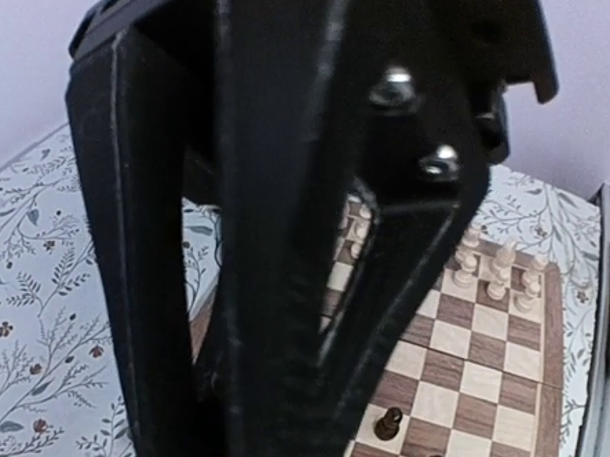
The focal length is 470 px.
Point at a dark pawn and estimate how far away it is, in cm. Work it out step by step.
Location: (388, 424)
Opposite edges: (377, 437), (401, 413)
Span in the image = sqrt((401 - 377)^2 + (437 - 413)^2) = 34 px
True span ≈ 2.2 cm
Depth = focal length * true span / span in the image = 470 * 2.2 / 34 = 30.4 cm
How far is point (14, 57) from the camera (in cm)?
51.6
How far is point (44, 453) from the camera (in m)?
0.30
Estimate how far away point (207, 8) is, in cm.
6.6
